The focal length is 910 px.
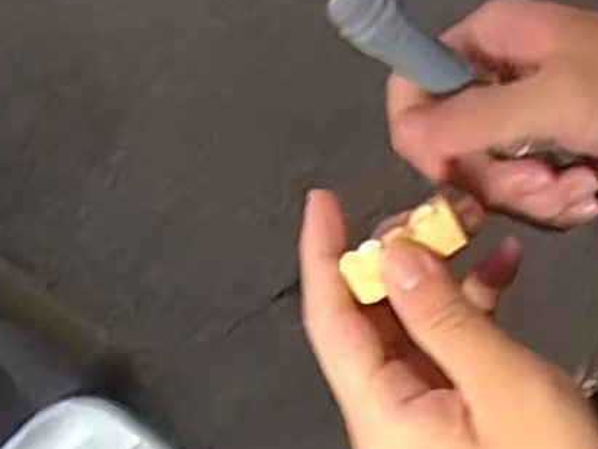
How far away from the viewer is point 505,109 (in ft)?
0.976

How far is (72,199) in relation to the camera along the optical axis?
1.195m

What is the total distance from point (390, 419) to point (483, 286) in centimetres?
7.5

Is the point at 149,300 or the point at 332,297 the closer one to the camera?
the point at 332,297

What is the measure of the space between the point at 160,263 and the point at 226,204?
10.5cm

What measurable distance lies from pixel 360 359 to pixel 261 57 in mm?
1100

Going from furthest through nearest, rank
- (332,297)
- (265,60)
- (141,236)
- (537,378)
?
(265,60) > (141,236) > (332,297) > (537,378)

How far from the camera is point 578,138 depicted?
304 millimetres

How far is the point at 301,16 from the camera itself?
133.0cm

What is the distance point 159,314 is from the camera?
1.119 meters

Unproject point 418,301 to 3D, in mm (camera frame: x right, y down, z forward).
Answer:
(37, 24, 279)

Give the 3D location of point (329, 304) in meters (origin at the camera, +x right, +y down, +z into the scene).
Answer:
(0.010, 0.026, 0.291)

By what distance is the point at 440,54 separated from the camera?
0.309 meters

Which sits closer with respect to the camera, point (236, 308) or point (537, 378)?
point (537, 378)

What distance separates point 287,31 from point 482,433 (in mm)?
1132

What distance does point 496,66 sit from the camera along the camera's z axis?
12.81 inches

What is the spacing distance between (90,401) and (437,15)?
1131mm

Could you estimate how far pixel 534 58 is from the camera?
0.320 meters

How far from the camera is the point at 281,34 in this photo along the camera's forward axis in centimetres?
133.9

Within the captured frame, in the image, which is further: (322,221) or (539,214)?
(539,214)

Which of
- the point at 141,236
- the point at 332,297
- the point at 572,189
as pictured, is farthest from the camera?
the point at 141,236

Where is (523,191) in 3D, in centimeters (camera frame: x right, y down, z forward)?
(8.2, -1.3, 32.7)
